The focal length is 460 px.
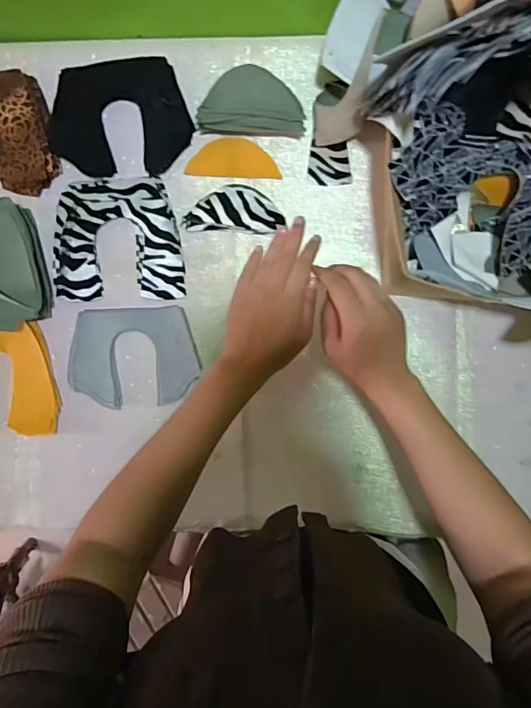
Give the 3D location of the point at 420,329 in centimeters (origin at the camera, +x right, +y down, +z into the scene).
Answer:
(18.5, -2.9, 55.0)

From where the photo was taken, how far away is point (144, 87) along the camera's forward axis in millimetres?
525

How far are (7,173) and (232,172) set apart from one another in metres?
0.272

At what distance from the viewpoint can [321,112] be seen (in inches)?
20.86

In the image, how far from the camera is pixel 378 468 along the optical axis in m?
0.554

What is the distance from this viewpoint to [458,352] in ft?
1.806

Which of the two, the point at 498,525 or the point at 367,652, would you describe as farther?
the point at 498,525

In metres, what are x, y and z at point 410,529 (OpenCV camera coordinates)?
(0.171, 0.207, 0.544)

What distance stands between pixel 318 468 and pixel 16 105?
0.560 m

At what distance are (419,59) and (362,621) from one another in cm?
41.1

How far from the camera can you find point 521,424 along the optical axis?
0.547 meters

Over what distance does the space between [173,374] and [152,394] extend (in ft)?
0.123

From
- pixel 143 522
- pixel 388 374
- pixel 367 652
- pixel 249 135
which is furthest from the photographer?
pixel 249 135

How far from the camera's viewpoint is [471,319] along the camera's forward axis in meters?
0.546

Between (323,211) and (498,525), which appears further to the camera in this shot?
(323,211)

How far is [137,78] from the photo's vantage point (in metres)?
0.524

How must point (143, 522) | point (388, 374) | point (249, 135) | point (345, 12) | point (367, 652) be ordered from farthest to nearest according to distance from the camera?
point (249, 135)
point (345, 12)
point (388, 374)
point (143, 522)
point (367, 652)

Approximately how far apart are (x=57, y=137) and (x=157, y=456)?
419 mm

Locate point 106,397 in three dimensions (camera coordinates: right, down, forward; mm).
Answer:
(-194, 53, 562)

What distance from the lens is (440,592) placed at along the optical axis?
1.750 feet

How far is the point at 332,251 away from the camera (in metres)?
0.555

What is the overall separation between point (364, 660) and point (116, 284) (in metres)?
0.465
